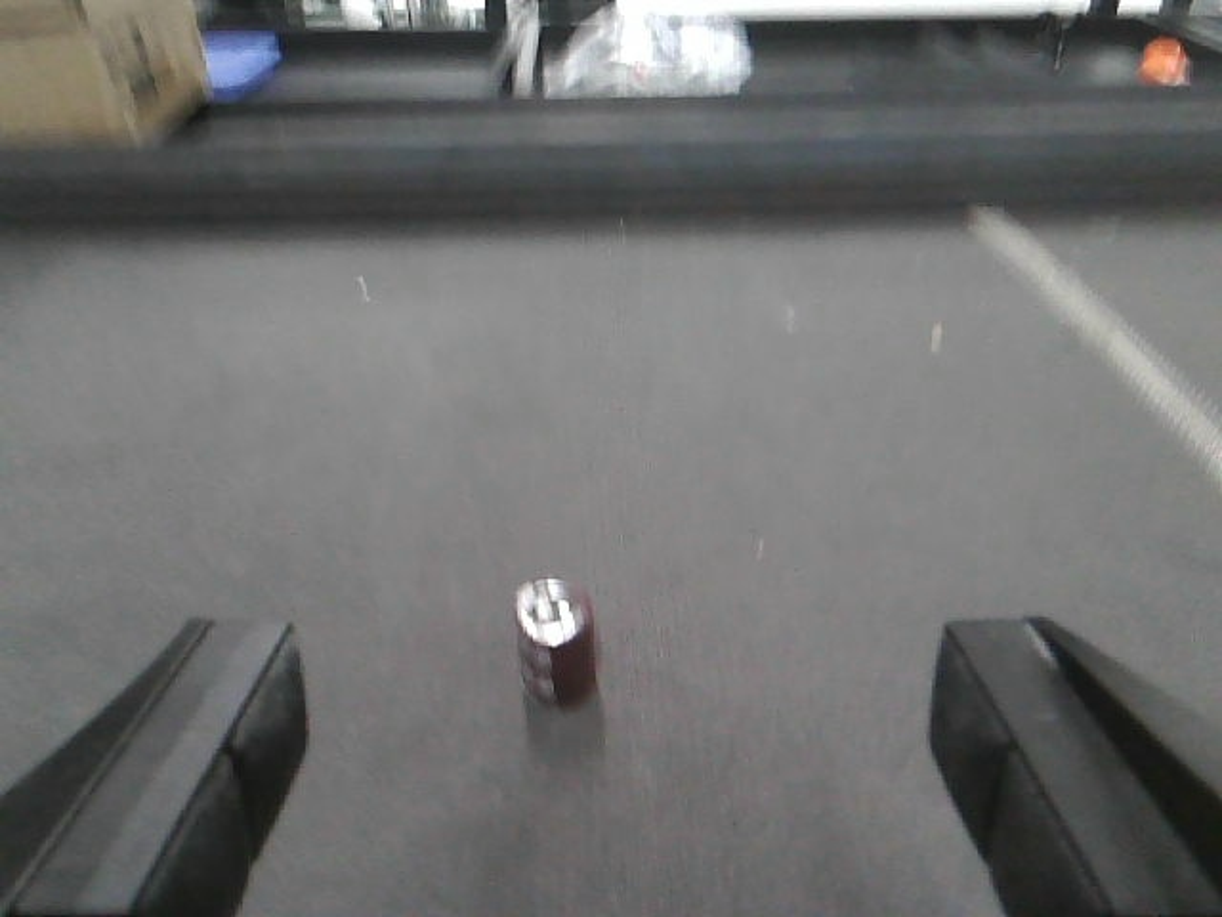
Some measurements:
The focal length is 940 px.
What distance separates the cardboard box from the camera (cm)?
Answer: 74.0
